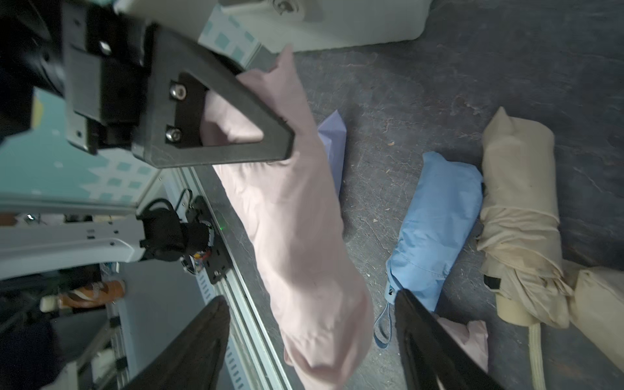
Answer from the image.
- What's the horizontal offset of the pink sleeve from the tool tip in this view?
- Left 0.5 in.
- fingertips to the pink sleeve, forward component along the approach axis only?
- 1.6 in.
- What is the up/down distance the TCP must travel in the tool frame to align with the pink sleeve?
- Up 1.3 in.
